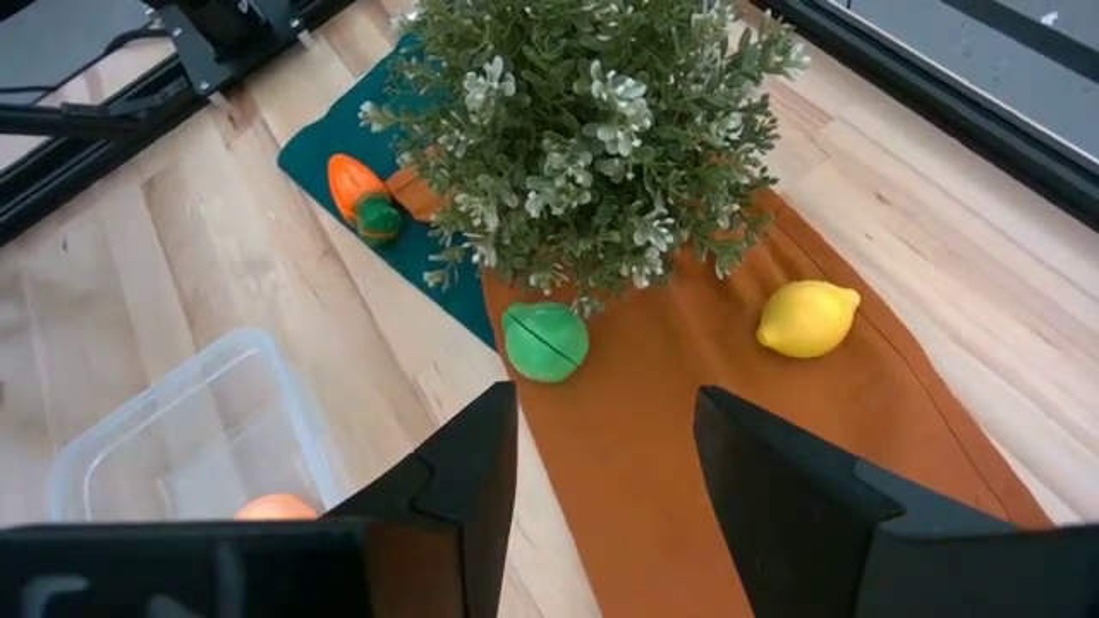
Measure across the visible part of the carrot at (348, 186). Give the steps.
Physical size ≈ 3.6 cm
Endpoints: (334, 200), (367, 169)
Apparent size = √((367 − 334)² + (200 − 169)²) = 45 px
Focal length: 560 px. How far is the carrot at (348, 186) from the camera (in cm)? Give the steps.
Distance from the camera = focal length × physical size ÷ apparent size = 560 × 3.6 ÷ 45 = 44.8 cm
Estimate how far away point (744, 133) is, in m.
0.24
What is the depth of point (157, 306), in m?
0.47
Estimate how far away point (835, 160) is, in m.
0.38
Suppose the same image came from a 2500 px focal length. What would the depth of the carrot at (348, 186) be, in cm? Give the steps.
Distance from the camera = focal length × physical size ÷ apparent size = 2500 × 3.6 ÷ 45 = 200.0 cm
